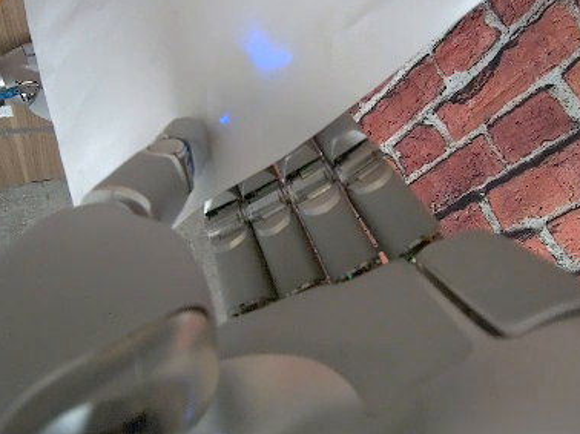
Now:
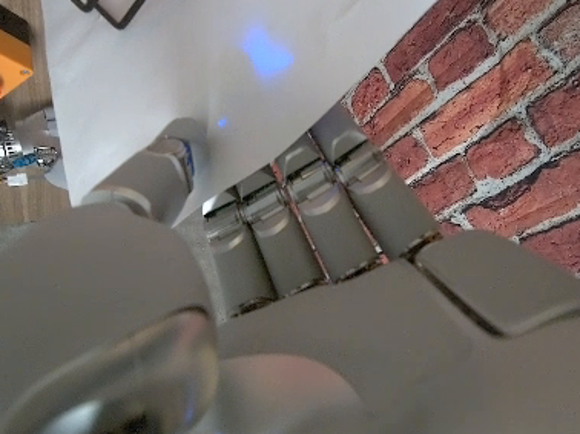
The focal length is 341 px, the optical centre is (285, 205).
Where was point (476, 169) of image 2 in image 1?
[445, 66]
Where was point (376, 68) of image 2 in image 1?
out of view
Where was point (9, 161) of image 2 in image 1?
out of view
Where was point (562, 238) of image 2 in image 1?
[526, 115]
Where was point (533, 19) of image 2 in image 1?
out of view
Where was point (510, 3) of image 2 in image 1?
out of view
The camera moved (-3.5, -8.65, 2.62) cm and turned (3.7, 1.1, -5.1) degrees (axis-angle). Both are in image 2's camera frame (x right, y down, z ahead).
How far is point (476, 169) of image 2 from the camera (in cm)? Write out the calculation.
In image 1: (445, 66)
Lens distortion: small, but non-square pixels can throw off triangulation
Depth ≈ 48.9 cm
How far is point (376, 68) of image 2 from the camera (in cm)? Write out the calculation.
In image 1: out of view, so can't triangulate
Depth ≈ 60.6 cm
